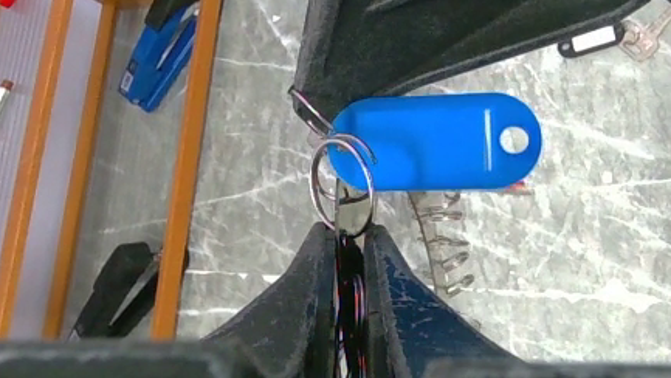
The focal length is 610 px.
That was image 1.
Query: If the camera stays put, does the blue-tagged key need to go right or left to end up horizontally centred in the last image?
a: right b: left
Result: b
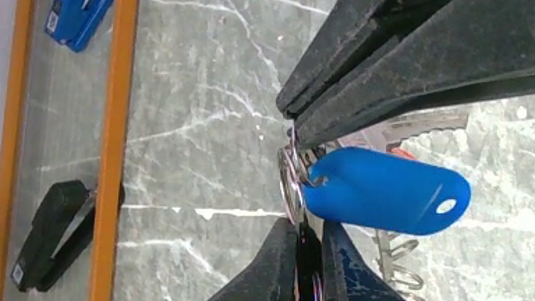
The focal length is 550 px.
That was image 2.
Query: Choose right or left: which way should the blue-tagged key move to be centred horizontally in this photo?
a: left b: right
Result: a
